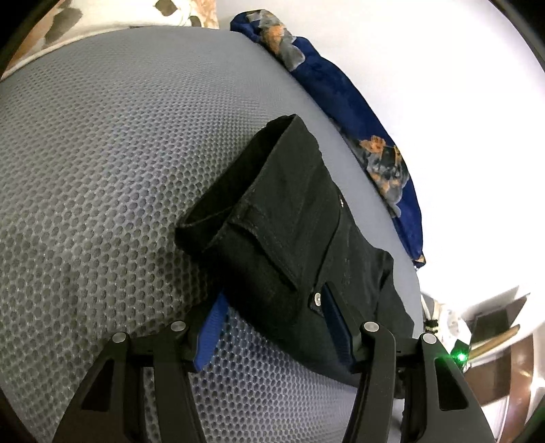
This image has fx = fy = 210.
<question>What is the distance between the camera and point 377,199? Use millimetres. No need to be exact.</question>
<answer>550 mm</answer>
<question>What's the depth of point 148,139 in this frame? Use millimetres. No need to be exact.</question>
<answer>122 mm</answer>
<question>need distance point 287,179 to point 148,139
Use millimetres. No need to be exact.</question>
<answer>106 mm</answer>
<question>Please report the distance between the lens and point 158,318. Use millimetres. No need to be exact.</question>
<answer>96 mm</answer>
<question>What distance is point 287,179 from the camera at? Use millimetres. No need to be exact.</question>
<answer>138 mm</answer>
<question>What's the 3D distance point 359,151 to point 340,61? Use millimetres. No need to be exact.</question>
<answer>270 mm</answer>
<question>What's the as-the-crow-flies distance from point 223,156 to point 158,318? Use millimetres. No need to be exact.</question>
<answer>137 mm</answer>
